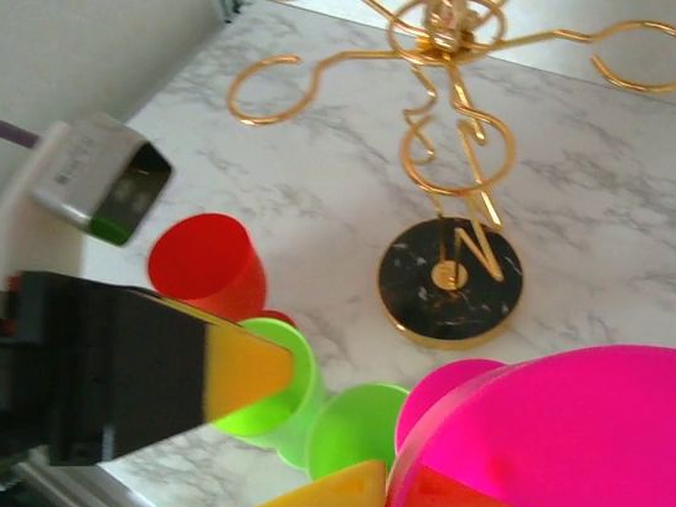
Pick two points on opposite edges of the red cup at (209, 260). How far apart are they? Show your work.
Actual span ≈ 9.1 cm
Edge pixels: (157, 240), (265, 282)
Apparent span = √((265 - 157)² + (282 - 240)²) = 116 px
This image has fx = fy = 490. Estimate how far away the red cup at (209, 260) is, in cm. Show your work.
Distance from the camera = focal length × actual span / apparent span = 490 × 9.1 / 116 = 38.4 cm
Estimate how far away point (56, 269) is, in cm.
18.6
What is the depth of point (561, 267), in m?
0.527
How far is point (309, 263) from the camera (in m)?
0.564
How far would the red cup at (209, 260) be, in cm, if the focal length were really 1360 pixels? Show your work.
Distance from the camera = focal length × actual span / apparent span = 1360 × 9.1 / 116 = 106.7 cm
